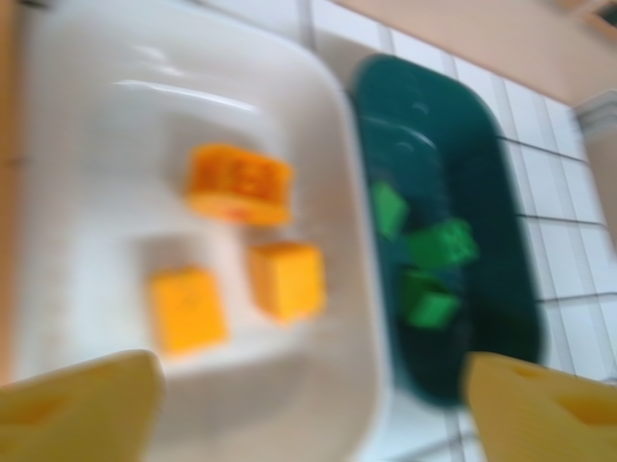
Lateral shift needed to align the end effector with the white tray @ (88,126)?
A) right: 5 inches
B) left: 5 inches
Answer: B)
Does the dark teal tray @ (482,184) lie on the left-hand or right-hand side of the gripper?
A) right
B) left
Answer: A)
